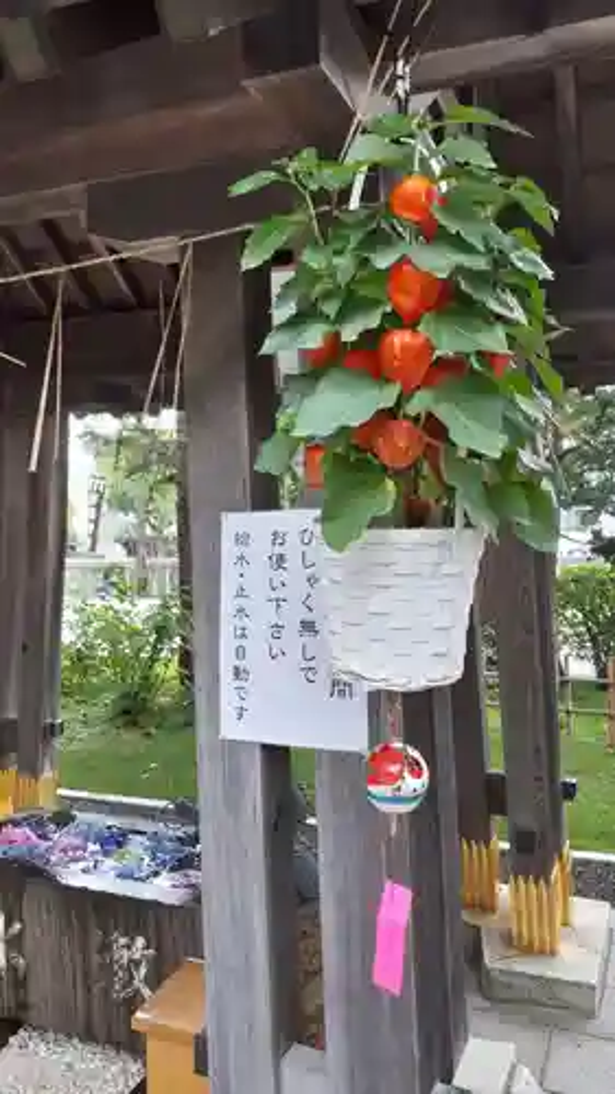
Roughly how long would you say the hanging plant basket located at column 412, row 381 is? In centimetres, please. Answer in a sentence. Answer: In the real world, the longest dimension of the hanging plant basket located at column 412, row 381 is about 70 cm.
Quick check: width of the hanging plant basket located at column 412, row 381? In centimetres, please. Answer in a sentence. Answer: The span of the hanging plant basket located at column 412, row 381 from edge to edge is 34 cm.
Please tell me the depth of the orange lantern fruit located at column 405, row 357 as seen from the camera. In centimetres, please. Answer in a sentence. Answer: The depth of the orange lantern fruit located at column 405, row 357 is 151 cm.
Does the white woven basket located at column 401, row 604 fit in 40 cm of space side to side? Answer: yes
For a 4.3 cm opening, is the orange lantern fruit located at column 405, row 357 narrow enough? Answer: no
